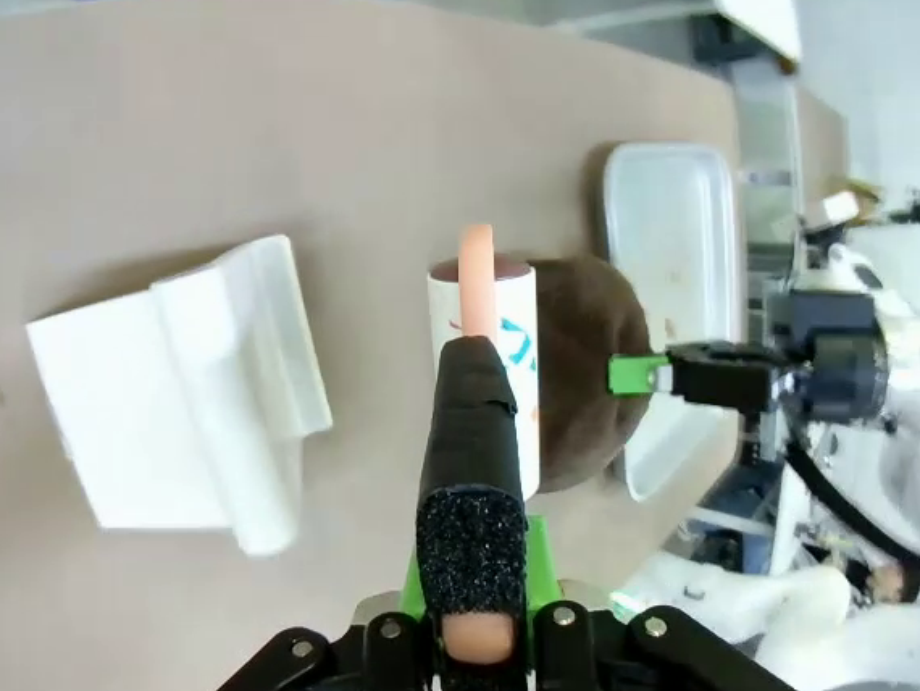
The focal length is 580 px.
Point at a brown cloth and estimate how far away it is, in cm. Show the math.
Position in the image: (588, 372)
Edge pixels: (589, 255), (596, 475)
Size in the image = √((596 − 589)² + (475 − 255)²) = 220 px
Physical size ≈ 14.3 cm
Distance = focal length × physical size ÷ size in the image = 580 × 14.3 ÷ 220 = 37.7 cm
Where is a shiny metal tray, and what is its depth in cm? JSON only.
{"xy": [677, 204], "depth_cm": 62.7}
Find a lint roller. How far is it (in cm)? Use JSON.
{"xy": [486, 368], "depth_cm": 14.4}
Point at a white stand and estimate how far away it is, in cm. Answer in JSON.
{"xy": [186, 394], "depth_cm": 18.5}
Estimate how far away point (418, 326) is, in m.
0.372
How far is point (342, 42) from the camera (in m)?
0.285
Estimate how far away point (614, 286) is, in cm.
34.9
